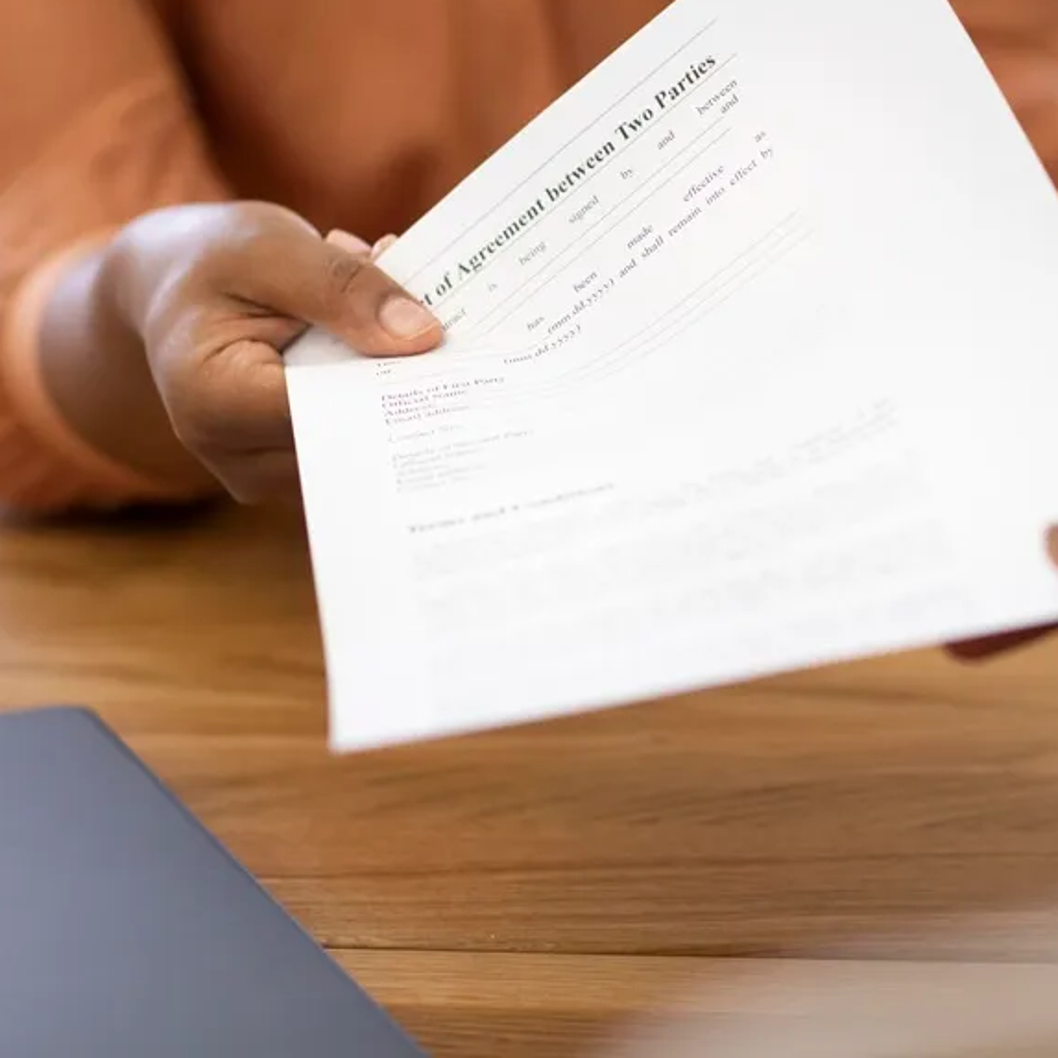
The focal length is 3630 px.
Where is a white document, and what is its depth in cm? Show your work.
Position in the image: (728, 370)
Edges: (329, 669), (1027, 144)
Size in pixels = √((1027 - 329)² + (669 - 144)²) = 873 px
Actual size ≈ 24.0 cm
Distance from the camera = focal length · actual size / size in pixels = 3630 · 24.0 / 873 = 99.8 cm
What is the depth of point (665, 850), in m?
1.03
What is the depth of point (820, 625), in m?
0.92
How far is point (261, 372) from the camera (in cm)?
103.5
